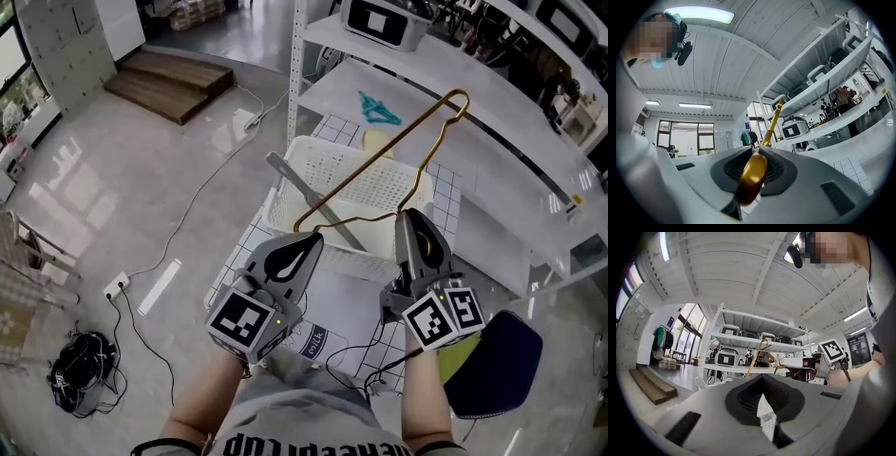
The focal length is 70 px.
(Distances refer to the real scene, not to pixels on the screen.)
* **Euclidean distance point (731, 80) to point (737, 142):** 2.77 m
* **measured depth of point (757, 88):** 2.13 m
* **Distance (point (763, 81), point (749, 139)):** 2.94 m
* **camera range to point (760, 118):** 4.95 m
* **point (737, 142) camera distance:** 3.06 m
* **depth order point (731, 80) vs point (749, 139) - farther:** Point (749, 139)
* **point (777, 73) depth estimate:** 1.61 m
